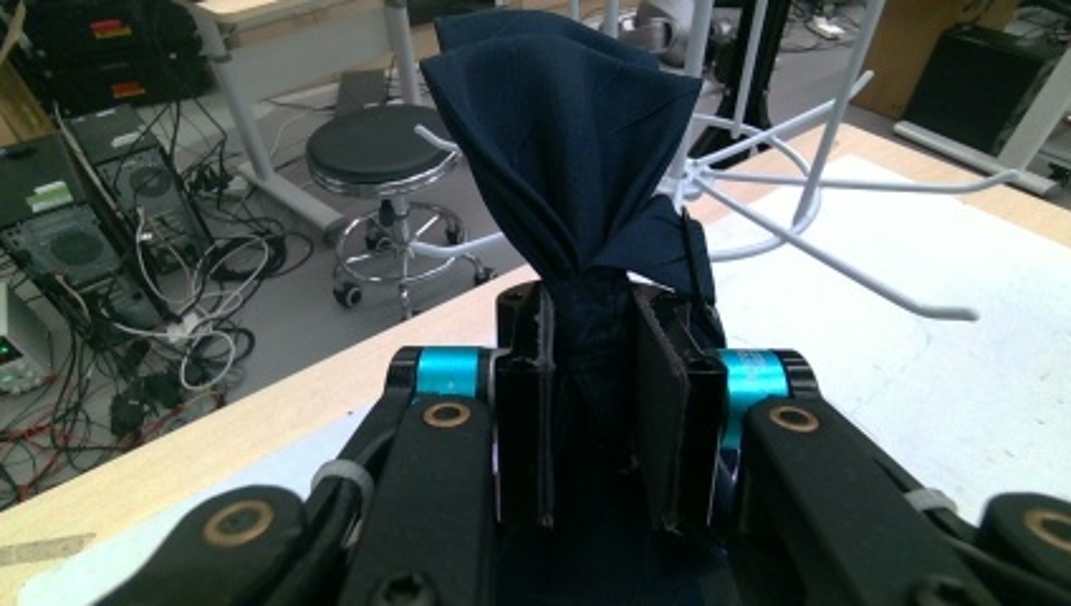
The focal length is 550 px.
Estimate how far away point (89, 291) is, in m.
1.19
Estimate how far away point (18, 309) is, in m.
1.21
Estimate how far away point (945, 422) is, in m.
0.36
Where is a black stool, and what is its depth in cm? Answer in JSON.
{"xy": [372, 160], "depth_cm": 106.0}
